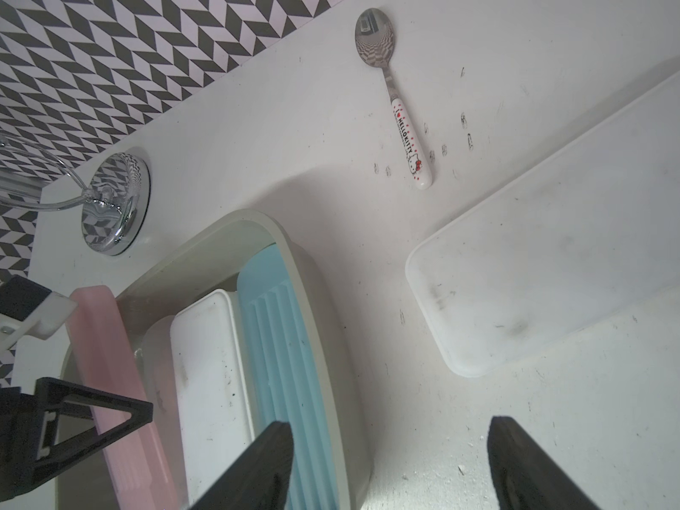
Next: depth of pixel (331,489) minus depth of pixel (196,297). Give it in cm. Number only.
-14.3
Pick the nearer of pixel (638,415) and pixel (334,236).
pixel (638,415)
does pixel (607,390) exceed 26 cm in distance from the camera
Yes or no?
No.
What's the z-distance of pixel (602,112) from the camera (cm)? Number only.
18.0
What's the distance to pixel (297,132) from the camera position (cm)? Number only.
31.8
